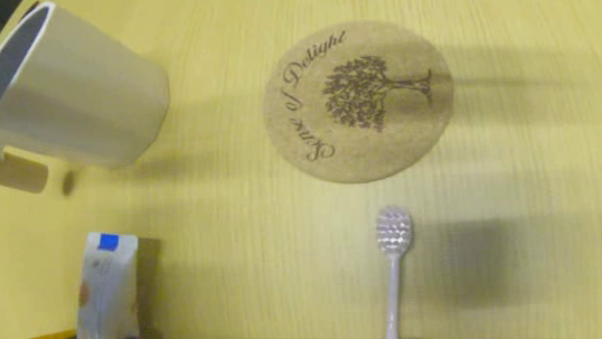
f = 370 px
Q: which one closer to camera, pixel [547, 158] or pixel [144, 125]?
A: pixel [547, 158]
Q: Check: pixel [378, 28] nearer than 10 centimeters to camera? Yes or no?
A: No
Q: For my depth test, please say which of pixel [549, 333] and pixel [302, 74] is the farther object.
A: pixel [302, 74]
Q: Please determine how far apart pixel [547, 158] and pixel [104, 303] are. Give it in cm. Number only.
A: 23.6
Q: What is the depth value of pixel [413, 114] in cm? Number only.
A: 16.1
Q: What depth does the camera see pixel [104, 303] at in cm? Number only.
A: 15.8
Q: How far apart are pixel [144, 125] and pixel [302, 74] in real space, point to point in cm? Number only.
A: 10.0
